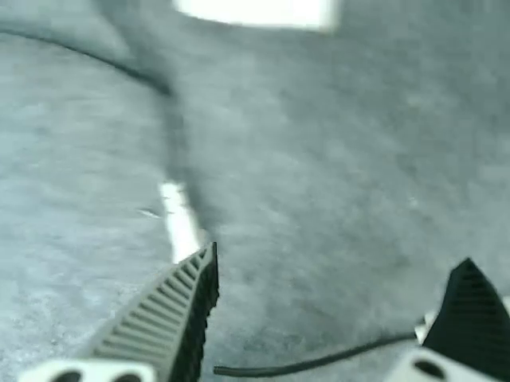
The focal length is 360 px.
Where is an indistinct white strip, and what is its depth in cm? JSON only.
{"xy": [178, 223], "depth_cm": 16.5}
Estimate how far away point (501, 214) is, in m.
0.184
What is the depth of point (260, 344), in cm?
23.1
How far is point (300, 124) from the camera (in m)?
0.160
